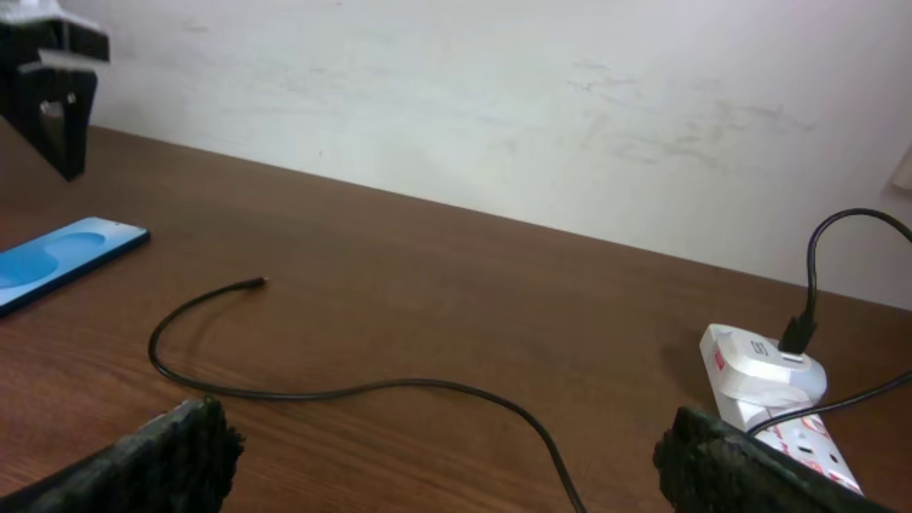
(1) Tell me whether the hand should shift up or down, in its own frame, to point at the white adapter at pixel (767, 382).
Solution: down
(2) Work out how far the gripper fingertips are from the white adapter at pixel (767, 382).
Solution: 32.2 centimeters
